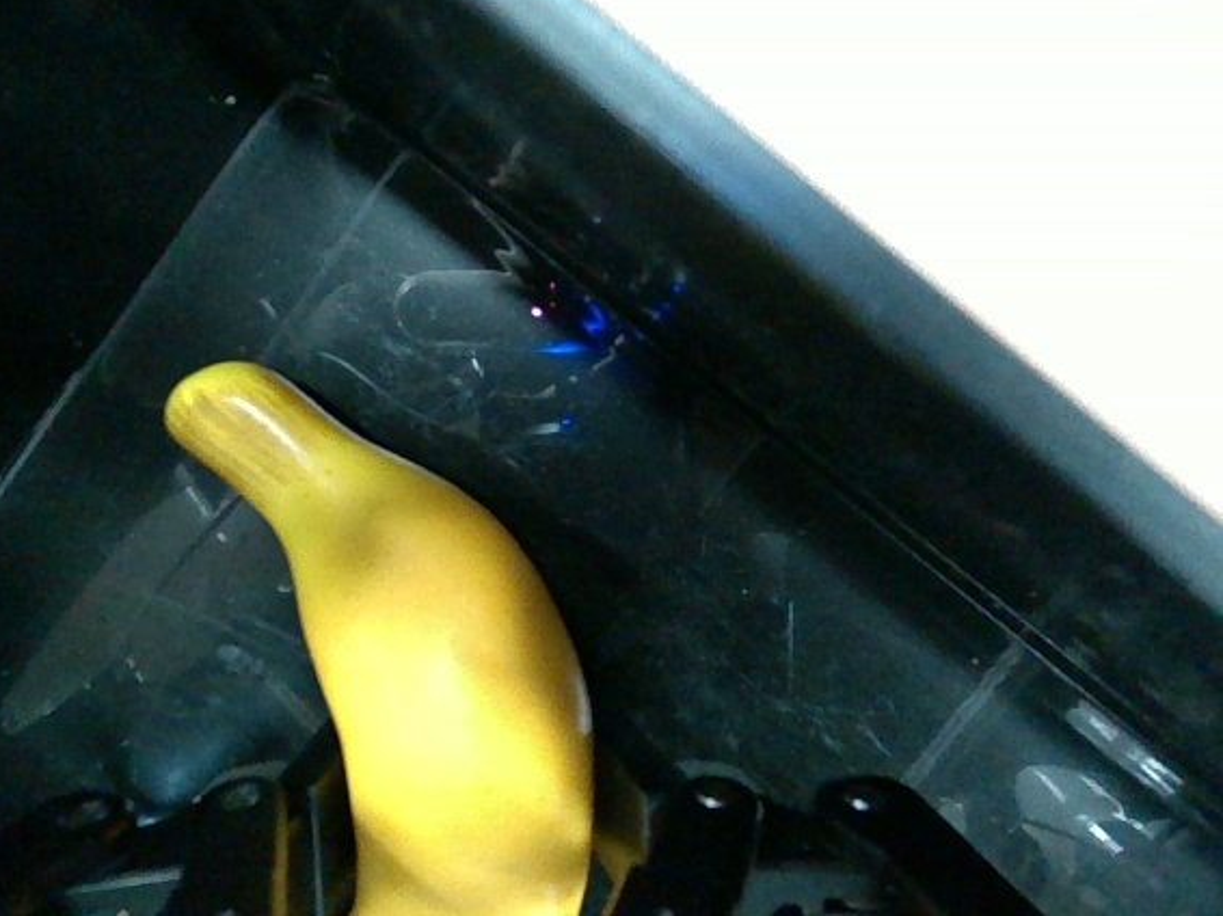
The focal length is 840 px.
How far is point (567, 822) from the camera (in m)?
0.115
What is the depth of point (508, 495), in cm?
14.7
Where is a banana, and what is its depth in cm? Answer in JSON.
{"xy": [448, 666], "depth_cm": 11.4}
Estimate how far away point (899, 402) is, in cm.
9.6
